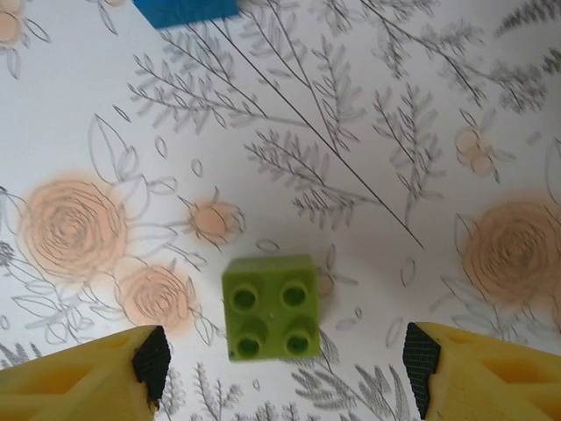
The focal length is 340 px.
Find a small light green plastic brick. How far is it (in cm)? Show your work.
Location: (271, 305)
Edge pixels: (224, 310), (318, 305)
Span in the image = sqrt((318 - 224)^2 + (310 - 305)^2) = 94 px
True span: about 3.1 cm
Distance from the camera = focal length * true span / span in the image = 340 * 3.1 / 94 = 11.2 cm
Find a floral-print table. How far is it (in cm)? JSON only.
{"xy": [79, 132], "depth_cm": 12.7}
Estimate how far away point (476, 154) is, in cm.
12.9
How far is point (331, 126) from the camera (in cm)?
12.8
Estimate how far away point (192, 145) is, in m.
0.128
